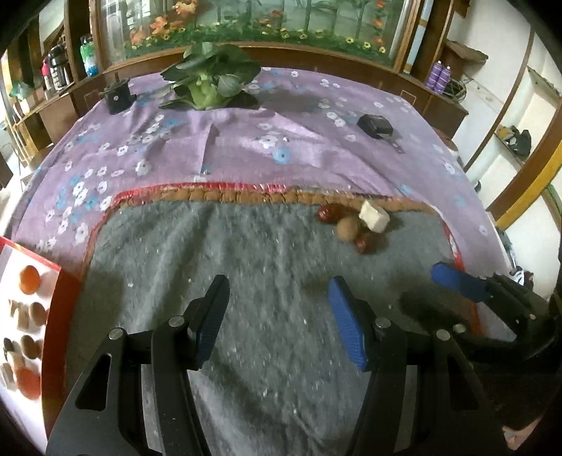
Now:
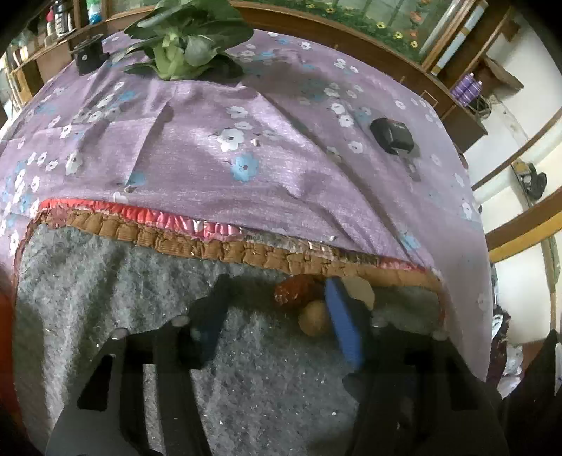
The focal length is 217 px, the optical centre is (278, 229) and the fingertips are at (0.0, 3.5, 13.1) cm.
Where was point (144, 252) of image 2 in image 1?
[229, 205]
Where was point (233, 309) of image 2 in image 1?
[298, 230]
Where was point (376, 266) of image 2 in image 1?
[384, 200]
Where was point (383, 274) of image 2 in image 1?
[390, 203]
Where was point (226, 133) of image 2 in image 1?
[264, 137]
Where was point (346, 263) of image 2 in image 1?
[363, 199]
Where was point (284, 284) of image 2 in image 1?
[327, 208]
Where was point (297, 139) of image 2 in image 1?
[311, 135]
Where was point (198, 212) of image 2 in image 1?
[260, 181]
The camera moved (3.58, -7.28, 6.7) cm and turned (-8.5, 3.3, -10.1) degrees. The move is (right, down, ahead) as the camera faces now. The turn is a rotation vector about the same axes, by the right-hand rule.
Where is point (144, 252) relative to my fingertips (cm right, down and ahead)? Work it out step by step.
Match in image 1: (229, 205)
Lens distortion: noticeable, but triangulation still works here
Corrected for the turn = (229, 205) rotated by (8.5, -3.3, 10.1) degrees = (222, 161)
Parallax in y = 161 − 252 = -91 px
Pixels from centre = 161 − 229 = -68 px
Depth = (focal length × move down − pixels from centre × move ahead) / parallax = (217 × (-7.28) − (-68) × 6.7) / (-91) = (-1579.76 − (-455.6)) / (-91) = -1124.16 / (-91) = 12.4 cm
Right of the camera ≈ -9.0 cm
Down from the camera ≈ 1.5 cm
Offset = (right, down, depth) − fingertips = (-9.0, 1.5, 12.4) − (0.0, 3.5, 13.1) = (-9.0, -2.0, -0.7) cm
Would the fingertips close on that exact spot? no
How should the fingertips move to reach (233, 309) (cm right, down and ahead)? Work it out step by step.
Match in image 1: (298, 230)
Lens distortion: small
Corrected for the turn = (298, 230) rotated by (8.5, -3.3, 10.1) degrees = (288, 200)
Parallax in y = 200 − 309 = -109 px
Pixels from centre = 200 − 229 = -29 px
Depth = (focal length × move down − pixels from centre × move ahead) / parallax = (217 × (-7.28) − (-29) × 6.7) / (-109) = (-1579.76 − (-194.3)) / (-109) = -1385.46 / (-109) = 12.7 cm
Right of the camera ≈ -2.8 cm
Down from the camera ≈ 5.0 cm
Offset = (right, down, depth) − fingertips = (-2.8, 5.0, 12.7) − (0.0, 3.5, 13.1) = (-2.8, 1.5, -0.4) cm
Would the fingertips close on that exact spot? maybe
